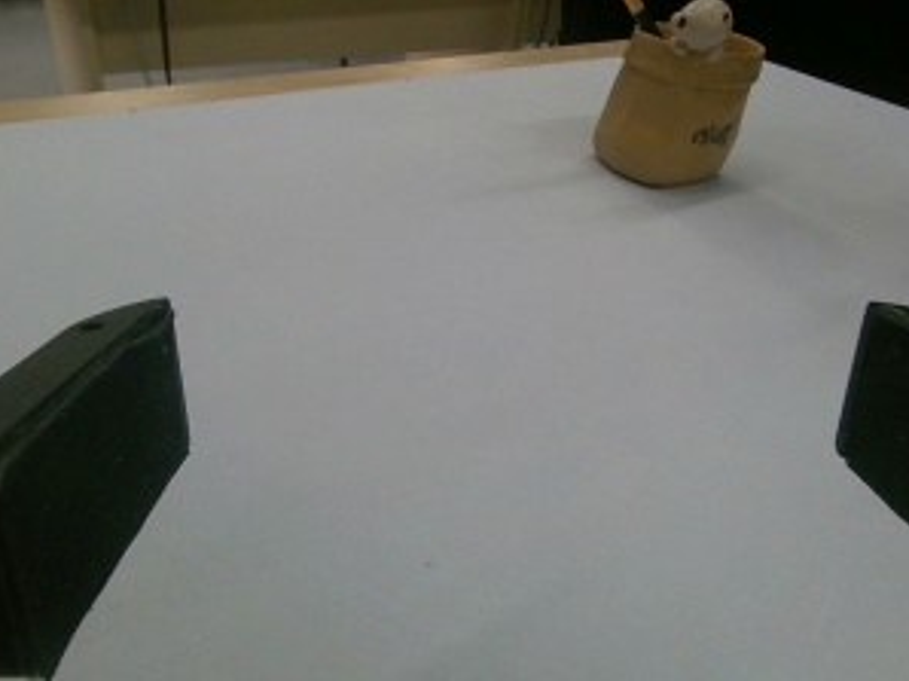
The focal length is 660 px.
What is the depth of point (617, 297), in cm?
29.1
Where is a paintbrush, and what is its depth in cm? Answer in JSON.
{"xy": [642, 16], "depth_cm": 36.5}
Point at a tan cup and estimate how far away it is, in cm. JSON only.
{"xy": [678, 99], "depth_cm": 36.0}
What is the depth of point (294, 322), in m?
0.253
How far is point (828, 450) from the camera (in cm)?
22.8
